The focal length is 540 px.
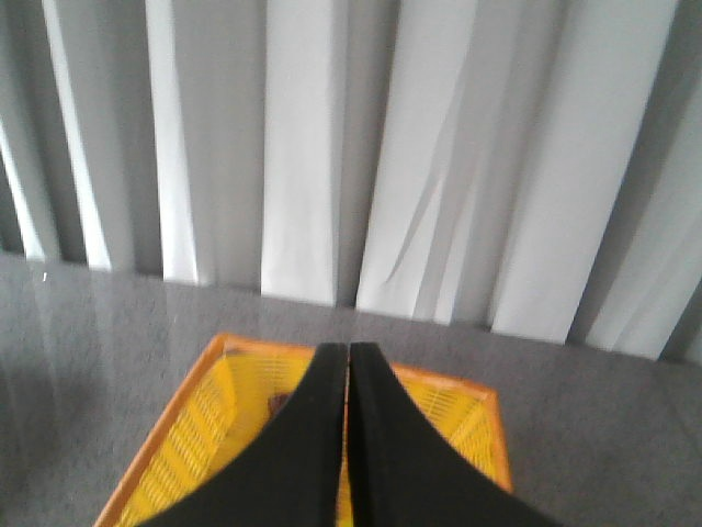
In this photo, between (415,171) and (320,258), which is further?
(320,258)

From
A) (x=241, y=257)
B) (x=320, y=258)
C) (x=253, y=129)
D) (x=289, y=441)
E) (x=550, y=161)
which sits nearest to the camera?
(x=289, y=441)

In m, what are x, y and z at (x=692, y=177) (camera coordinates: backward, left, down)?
(-0.581, -0.368, -0.078)

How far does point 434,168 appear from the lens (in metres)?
0.60

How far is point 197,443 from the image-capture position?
1.581 feet

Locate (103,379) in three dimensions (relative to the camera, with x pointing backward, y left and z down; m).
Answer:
(-0.586, 0.262, 0.138)

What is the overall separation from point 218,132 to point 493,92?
12.73 inches

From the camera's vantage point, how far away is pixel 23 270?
0.73m

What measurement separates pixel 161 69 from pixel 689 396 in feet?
2.39

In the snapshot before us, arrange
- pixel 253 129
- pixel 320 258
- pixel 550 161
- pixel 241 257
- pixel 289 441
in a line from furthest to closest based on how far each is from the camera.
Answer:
pixel 241 257 > pixel 320 258 > pixel 253 129 > pixel 550 161 > pixel 289 441

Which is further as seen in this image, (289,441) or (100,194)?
(100,194)

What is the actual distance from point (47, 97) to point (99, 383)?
0.35 meters

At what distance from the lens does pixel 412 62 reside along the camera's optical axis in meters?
0.56

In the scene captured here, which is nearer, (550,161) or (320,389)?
(320,389)

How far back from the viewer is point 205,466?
0.49 metres

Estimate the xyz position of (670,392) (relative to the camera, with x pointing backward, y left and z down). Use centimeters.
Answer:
(-67.1, -39.8, 17.4)

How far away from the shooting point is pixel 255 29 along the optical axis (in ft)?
1.91

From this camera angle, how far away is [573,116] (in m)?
0.56

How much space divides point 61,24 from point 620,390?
760mm

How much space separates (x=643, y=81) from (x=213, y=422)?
52.7 centimetres

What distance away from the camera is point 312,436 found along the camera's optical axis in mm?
76

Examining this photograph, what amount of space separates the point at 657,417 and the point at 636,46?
0.41 metres

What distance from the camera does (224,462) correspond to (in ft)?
1.63
